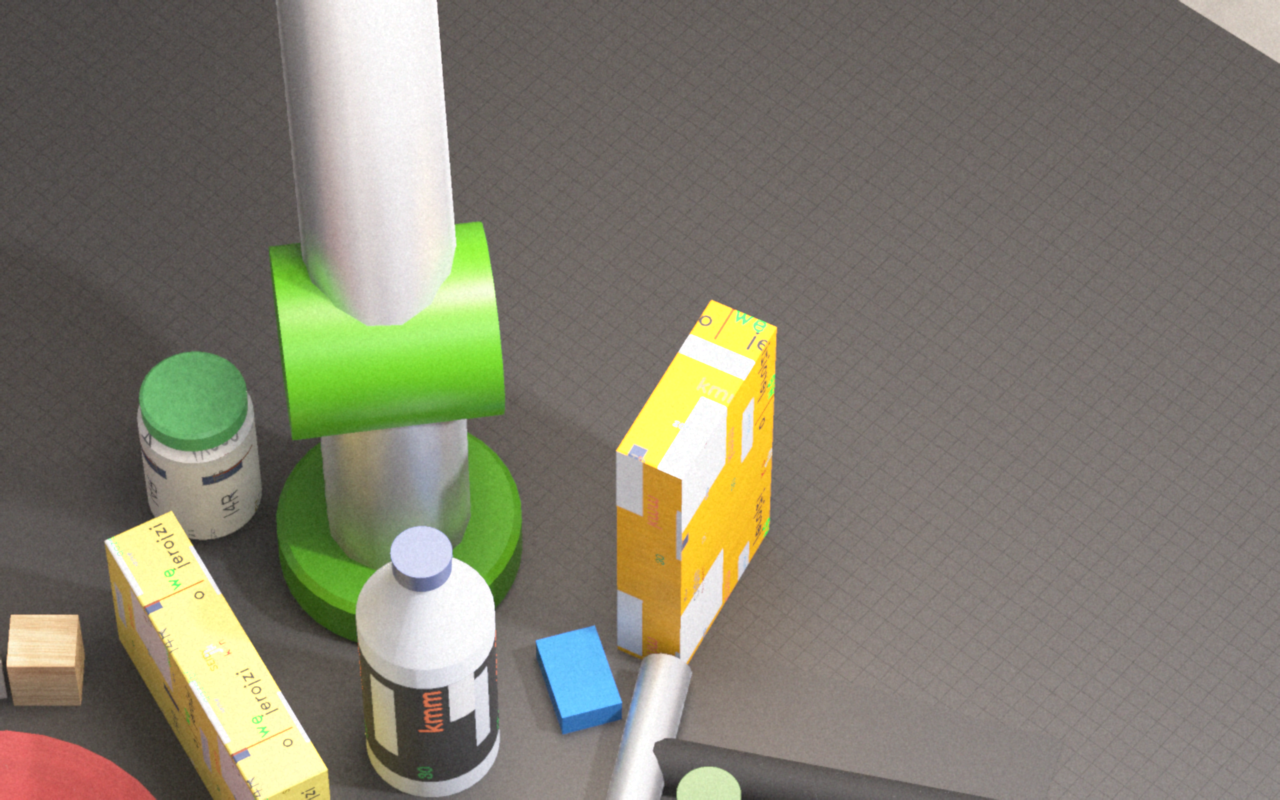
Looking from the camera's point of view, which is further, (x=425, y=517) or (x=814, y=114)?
(x=814, y=114)

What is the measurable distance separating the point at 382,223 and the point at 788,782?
0.371m

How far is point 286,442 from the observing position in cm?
281.1

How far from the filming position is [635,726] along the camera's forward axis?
2680 mm

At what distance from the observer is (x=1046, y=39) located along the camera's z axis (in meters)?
2.970

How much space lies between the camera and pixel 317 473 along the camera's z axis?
2757mm

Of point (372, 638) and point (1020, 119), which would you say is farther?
point (1020, 119)

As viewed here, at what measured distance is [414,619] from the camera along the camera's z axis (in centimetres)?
257.2

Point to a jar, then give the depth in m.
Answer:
(199, 444), 2.700 m

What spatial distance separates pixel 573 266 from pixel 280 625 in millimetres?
279

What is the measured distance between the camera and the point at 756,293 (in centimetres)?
286.8

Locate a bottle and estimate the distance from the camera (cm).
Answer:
(428, 668), 258.3 cm

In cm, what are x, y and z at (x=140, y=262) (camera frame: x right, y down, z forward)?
(-27.5, -7.6, 288.0)

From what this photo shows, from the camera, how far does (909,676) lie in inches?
107.35

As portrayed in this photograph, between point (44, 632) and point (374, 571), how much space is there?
173 mm

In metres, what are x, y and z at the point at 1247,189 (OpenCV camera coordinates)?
(0.338, -0.117, 2.909)

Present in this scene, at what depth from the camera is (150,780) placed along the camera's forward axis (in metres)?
2.690

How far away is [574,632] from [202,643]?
209mm

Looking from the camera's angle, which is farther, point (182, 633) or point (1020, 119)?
point (1020, 119)
